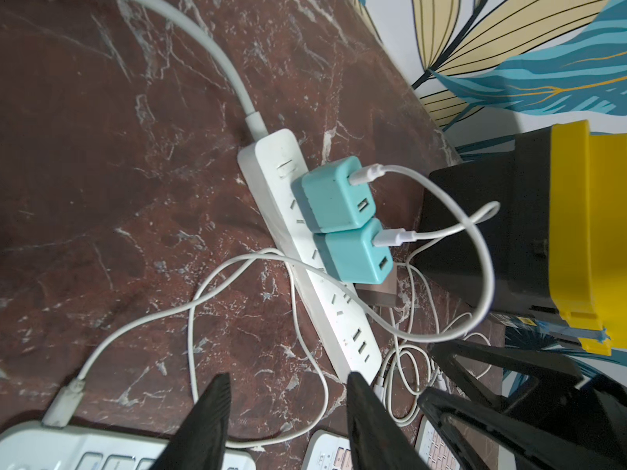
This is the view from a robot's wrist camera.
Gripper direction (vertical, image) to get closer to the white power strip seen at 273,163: up.
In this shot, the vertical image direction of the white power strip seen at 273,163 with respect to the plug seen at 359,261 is up.
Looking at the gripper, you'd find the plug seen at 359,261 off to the right in this shot.
